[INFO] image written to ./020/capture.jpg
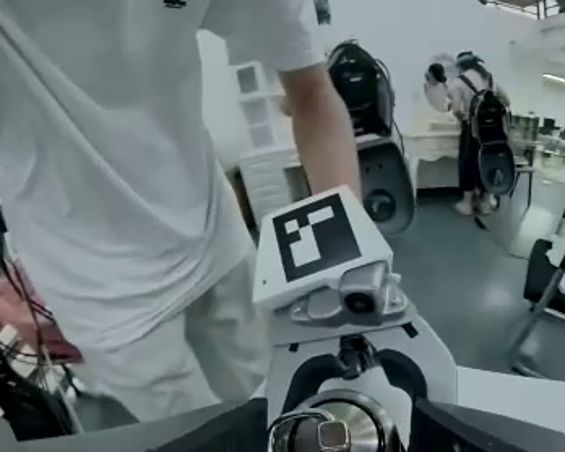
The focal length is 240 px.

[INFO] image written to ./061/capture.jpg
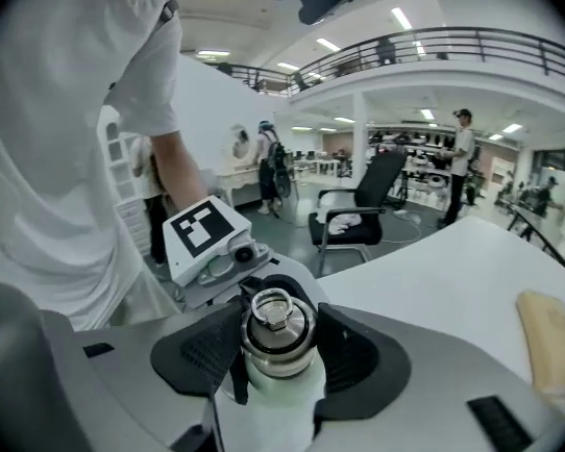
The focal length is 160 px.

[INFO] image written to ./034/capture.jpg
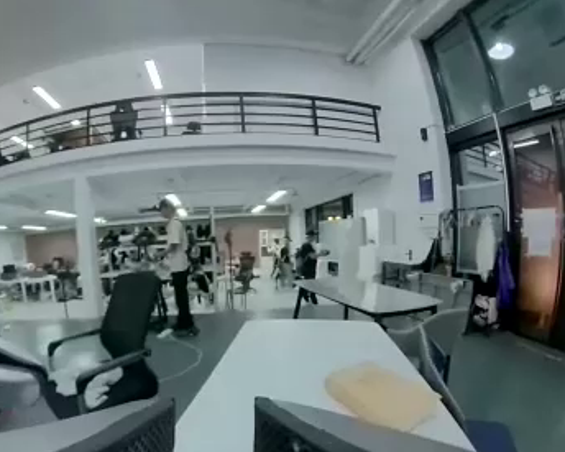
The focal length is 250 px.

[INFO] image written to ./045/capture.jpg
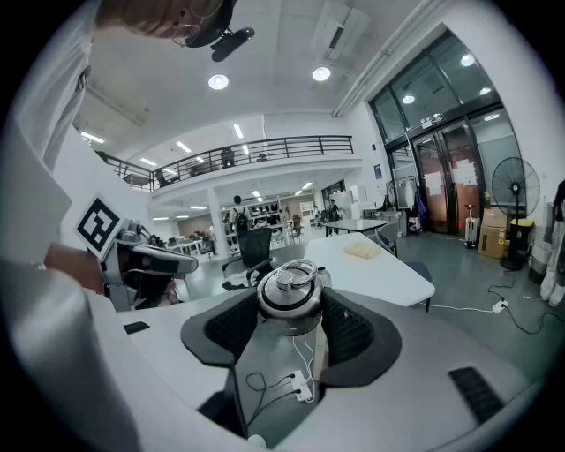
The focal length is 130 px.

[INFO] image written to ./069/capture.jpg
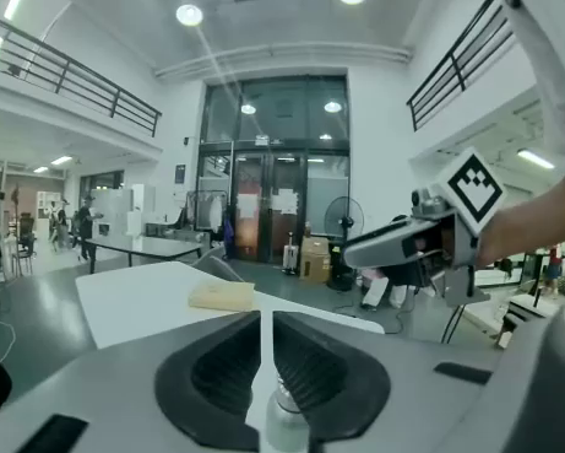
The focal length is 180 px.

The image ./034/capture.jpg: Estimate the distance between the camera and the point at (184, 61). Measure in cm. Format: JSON {"result_cm": 387.9}
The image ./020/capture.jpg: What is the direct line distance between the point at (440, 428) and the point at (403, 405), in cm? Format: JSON {"result_cm": 17.2}
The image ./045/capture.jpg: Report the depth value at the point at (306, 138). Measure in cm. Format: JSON {"result_cm": 409.0}
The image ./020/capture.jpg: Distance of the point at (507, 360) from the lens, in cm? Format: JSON {"result_cm": 74.3}
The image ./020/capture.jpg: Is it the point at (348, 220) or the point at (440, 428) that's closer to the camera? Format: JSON {"result": "point at (440, 428)"}
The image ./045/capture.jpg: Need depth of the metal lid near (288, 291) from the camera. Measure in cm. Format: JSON {"result_cm": 9.7}
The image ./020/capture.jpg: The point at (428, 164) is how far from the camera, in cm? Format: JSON {"result_cm": 240.9}
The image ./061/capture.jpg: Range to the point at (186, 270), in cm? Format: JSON {"result_cm": 11.7}
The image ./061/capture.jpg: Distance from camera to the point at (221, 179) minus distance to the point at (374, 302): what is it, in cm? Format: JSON {"result_cm": 228.2}
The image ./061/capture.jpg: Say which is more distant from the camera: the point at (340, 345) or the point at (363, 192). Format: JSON {"result": "point at (363, 192)"}
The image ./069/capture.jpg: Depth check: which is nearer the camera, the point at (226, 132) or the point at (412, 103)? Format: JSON {"result": "point at (412, 103)"}
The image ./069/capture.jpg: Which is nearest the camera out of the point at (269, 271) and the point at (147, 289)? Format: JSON {"result": "point at (147, 289)"}
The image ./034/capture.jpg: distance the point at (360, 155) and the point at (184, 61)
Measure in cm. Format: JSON {"result_cm": 338.3}
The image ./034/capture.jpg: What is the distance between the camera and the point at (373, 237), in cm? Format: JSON {"result_cm": 438.6}
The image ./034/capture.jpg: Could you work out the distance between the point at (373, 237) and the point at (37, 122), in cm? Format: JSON {"result_cm": 628.2}
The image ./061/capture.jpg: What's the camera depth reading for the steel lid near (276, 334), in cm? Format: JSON {"result_cm": 7.8}
